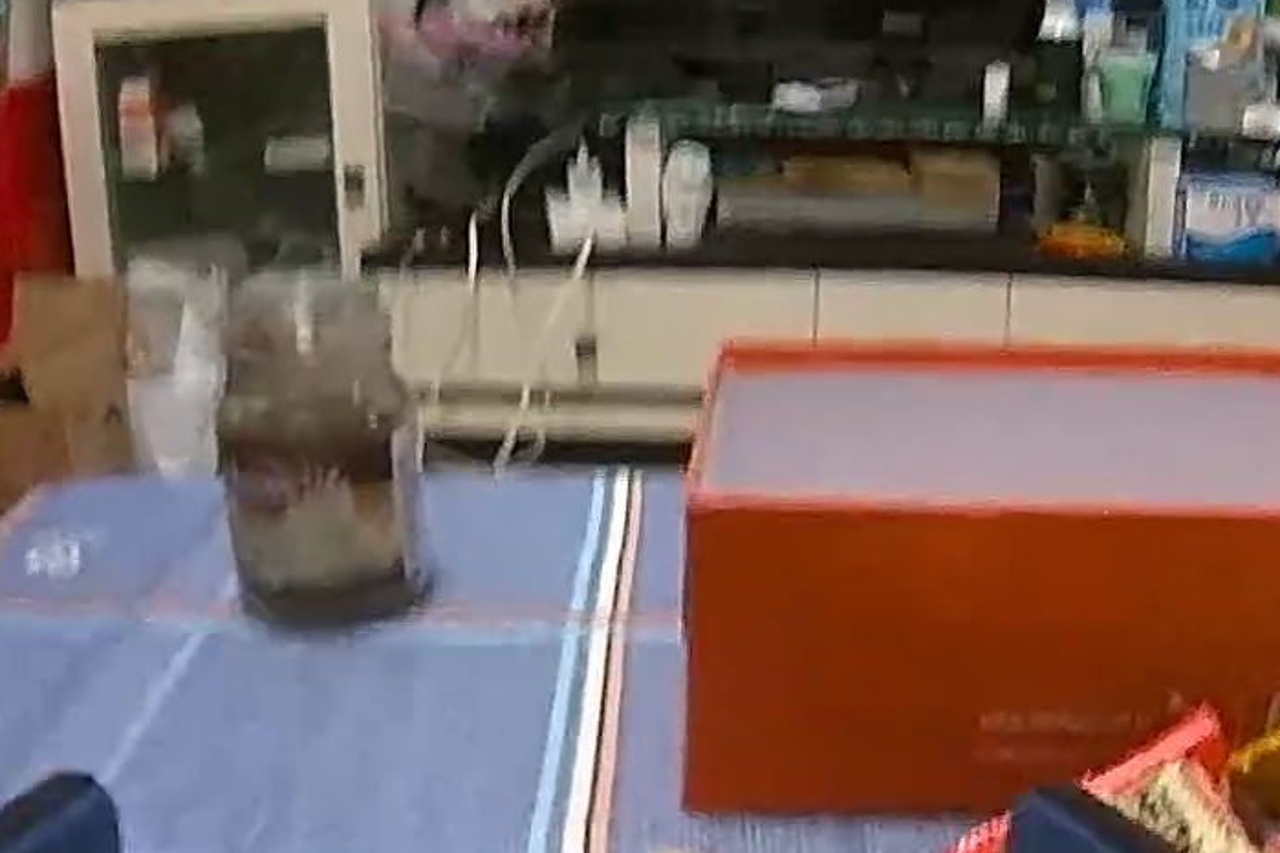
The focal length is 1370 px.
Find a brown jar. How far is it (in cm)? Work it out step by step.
Position in the image: (312, 420)
Edges: (309, 273), (327, 624)
Apparent size = sqrt((327 - 309)**2 + (624 - 273)**2) = 351 px
Real size ~ 13.5 cm
Depth = focal length * real size / apparent size = 1370 * 13.5 / 351 = 52.7 cm
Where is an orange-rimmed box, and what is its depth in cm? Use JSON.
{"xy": [964, 575], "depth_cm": 35.5}
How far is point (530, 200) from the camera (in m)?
1.724
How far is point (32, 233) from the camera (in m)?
1.780
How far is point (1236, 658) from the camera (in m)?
0.352
